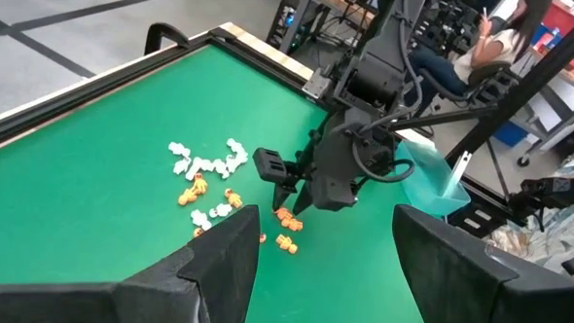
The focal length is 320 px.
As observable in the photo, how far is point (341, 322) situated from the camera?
0.430m

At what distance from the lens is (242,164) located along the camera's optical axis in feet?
1.903

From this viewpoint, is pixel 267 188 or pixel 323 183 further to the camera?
pixel 267 188

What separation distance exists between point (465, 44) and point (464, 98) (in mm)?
490

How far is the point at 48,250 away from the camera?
1.202 feet

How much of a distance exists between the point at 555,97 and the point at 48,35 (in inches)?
161.81

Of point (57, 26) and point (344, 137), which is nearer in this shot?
point (344, 137)

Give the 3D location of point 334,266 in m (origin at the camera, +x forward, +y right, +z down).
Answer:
(0.495, 0.075, 0.166)

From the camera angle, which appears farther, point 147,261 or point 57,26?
point 57,26

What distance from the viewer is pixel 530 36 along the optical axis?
188.2 cm

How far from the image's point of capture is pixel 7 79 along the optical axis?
5.041ft

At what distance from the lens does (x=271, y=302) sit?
41.7 cm

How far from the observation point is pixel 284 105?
77.8 cm

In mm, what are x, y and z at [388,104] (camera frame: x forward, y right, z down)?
(362, 118, -66)

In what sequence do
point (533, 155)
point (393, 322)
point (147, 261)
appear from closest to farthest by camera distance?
point (147, 261), point (393, 322), point (533, 155)

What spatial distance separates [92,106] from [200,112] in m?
0.184

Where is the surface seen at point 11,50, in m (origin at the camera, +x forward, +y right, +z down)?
(1.677, -1.428, -0.577)

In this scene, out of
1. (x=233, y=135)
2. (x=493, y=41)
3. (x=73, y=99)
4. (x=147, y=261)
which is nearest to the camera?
(x=147, y=261)

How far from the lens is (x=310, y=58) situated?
2.571 m

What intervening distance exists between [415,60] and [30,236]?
2.300 m

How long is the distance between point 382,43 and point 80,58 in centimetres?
200.0

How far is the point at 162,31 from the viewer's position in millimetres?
771

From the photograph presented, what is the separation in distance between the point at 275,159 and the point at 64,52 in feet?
6.478
